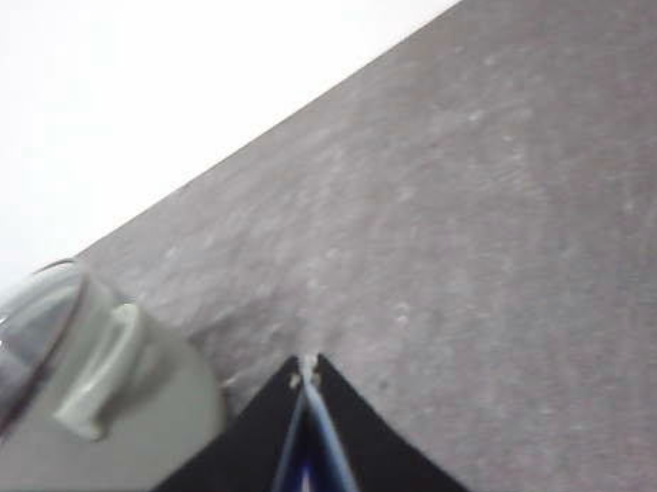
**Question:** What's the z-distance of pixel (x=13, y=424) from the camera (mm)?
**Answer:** 296mm.

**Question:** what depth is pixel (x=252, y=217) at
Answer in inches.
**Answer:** 26.6in.

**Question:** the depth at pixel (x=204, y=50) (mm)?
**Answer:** 809mm.

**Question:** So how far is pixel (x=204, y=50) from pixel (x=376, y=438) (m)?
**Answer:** 0.783m.

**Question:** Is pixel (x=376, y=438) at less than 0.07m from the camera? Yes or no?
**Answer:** No.

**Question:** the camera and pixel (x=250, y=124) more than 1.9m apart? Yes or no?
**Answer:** No.

